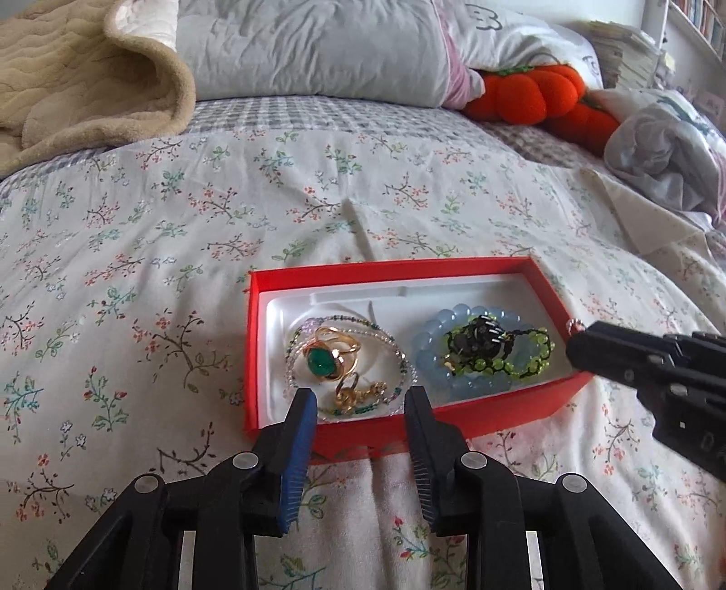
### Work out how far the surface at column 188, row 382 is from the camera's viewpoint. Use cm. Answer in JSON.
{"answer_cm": 17.9}

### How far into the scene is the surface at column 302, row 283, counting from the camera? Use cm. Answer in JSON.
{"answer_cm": 18.7}

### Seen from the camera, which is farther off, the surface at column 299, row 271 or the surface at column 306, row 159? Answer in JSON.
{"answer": "surface at column 306, row 159"}

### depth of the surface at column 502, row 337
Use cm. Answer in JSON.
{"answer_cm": 16.7}

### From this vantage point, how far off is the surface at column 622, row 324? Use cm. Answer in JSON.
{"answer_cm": 25.7}

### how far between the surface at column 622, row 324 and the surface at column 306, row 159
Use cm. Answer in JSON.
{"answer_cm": 39.1}

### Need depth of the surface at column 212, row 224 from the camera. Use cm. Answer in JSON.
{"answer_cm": 31.6}

